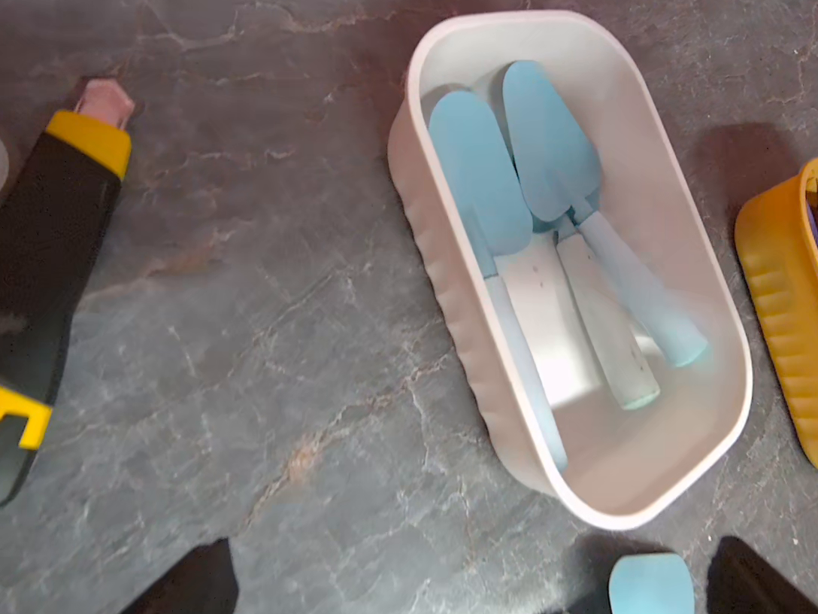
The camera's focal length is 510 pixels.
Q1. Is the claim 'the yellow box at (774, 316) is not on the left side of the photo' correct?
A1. Yes.

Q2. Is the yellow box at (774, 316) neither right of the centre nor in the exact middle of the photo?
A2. No.

